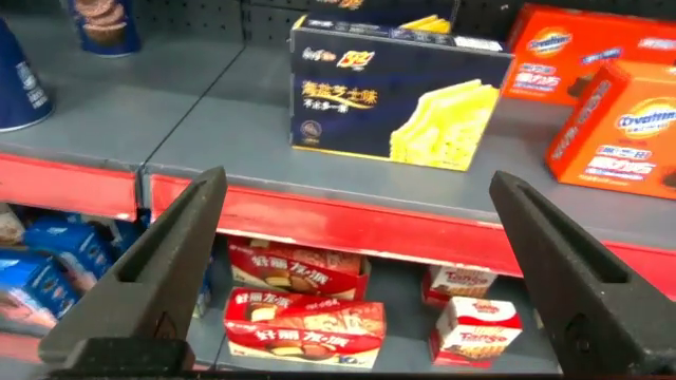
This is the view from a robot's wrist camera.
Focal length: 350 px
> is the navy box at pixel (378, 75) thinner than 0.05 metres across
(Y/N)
N.
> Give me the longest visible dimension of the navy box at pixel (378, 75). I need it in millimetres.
Somewhere around 172 millimetres.
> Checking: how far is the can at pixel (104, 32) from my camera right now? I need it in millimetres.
Maybe 406 millimetres.
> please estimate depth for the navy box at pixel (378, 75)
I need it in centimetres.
Depth: 28.0 centimetres.
